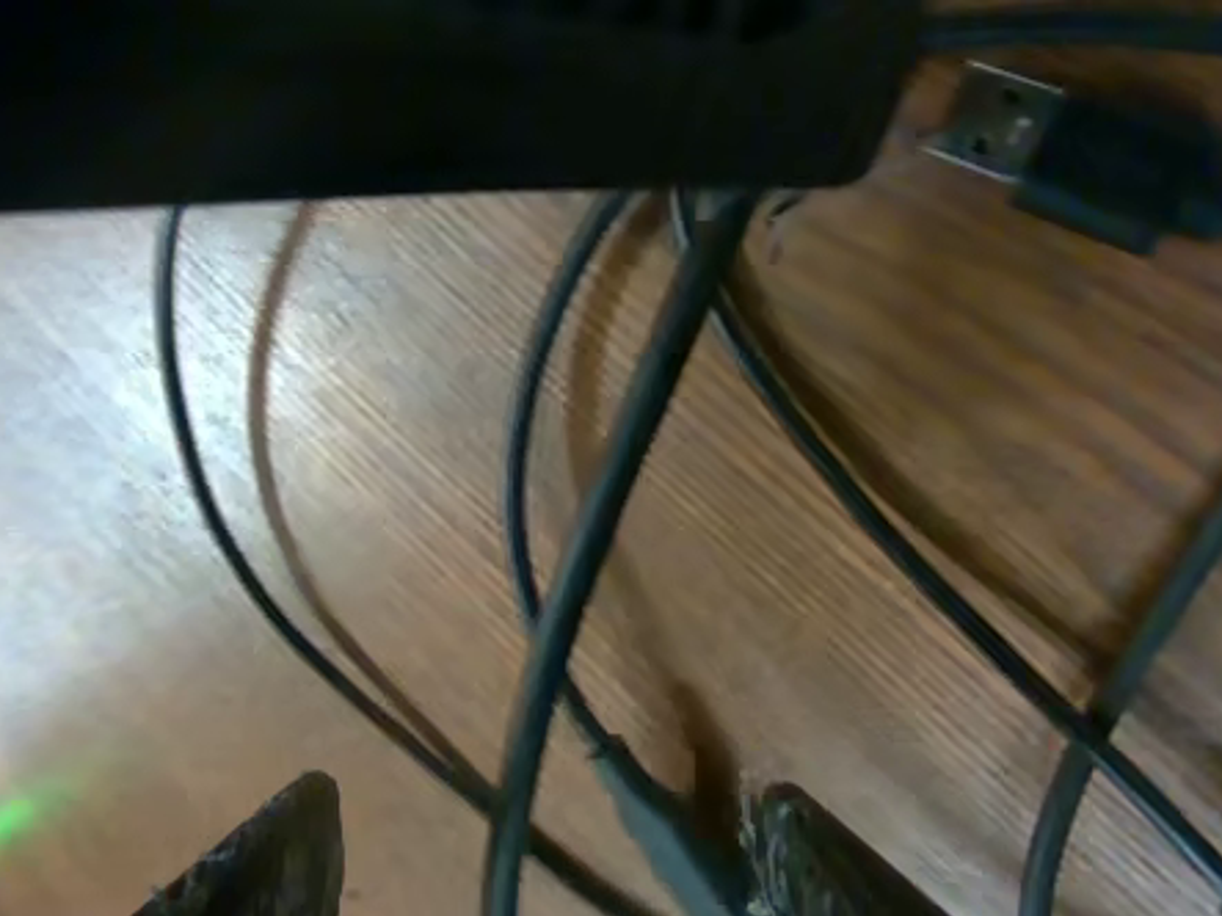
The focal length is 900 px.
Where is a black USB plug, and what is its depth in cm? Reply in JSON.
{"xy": [1118, 175], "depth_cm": 10.7}
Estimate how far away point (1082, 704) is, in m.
0.123
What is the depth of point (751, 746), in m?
0.147
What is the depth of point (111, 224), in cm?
19.3
